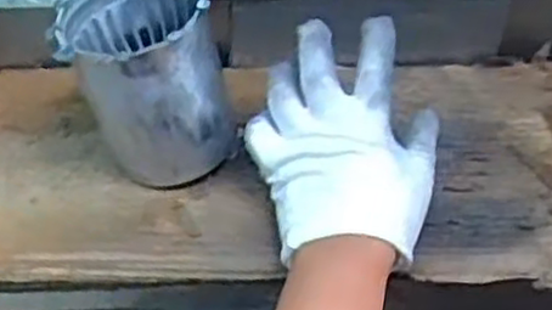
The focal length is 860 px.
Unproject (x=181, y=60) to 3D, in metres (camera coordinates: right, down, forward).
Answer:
(-0.056, -0.056, 0.508)

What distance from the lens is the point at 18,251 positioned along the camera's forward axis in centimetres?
53.0

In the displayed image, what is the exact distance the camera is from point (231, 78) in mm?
654

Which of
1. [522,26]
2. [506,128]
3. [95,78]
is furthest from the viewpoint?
[522,26]

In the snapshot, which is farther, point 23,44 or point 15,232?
point 23,44

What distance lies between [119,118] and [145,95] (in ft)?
0.12

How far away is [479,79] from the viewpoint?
2.140 ft

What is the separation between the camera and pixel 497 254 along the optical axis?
0.54 metres

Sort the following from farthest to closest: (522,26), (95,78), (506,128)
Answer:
(522,26)
(506,128)
(95,78)

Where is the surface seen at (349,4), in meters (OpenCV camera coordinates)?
(0.053, -0.109, 0.624)

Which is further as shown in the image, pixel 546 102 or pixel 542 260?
pixel 546 102

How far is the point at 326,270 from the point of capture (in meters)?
0.48

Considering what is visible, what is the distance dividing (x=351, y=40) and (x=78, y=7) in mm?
217

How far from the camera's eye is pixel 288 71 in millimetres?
558

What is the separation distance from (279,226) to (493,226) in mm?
136

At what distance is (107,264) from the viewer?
0.53m

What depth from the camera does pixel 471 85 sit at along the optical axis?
2.122 ft

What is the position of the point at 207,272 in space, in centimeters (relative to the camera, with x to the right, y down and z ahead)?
(-4.2, 7.2, 53.2)

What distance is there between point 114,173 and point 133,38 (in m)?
0.09

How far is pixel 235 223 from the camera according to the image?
1.809 ft

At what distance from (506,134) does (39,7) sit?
0.35m

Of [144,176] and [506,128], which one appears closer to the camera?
[144,176]
